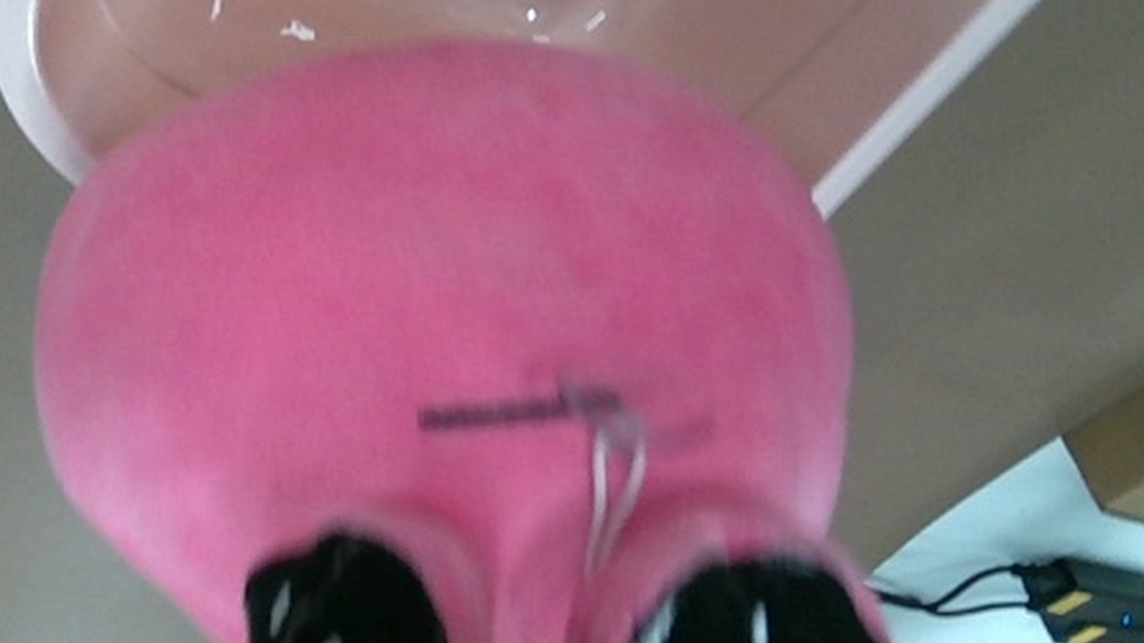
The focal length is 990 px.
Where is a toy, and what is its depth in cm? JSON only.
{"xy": [443, 348], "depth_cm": 18.1}
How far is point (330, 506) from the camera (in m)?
0.172
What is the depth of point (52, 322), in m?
0.200
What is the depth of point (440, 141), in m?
0.199
